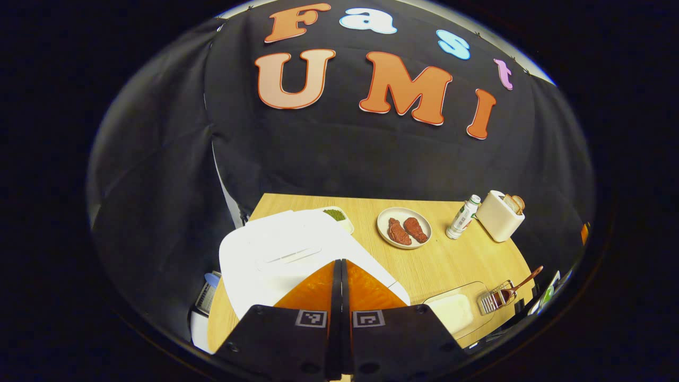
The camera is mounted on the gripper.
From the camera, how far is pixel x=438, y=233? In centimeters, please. 49.9 cm
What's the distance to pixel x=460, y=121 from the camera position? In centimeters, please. 49.9 cm
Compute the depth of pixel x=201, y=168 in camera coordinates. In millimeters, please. 591 mm
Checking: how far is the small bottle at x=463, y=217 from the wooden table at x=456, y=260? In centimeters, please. 17.3 cm
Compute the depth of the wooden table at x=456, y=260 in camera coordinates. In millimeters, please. 382 mm
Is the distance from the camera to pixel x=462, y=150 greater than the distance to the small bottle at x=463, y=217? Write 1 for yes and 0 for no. 1
